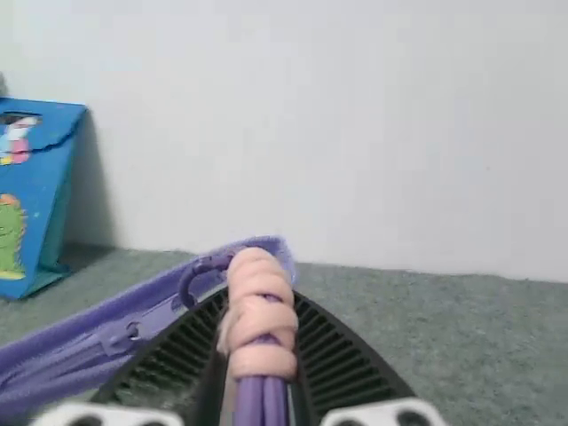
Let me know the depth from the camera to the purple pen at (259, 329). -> Approximately 0.099 m.
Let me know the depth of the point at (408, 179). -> Approximately 0.477 m.
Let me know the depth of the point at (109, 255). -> Approximately 0.599 m.
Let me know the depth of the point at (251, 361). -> Approximately 0.092 m.
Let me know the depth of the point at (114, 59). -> Approximately 0.510 m.
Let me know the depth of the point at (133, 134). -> Approximately 0.540 m.
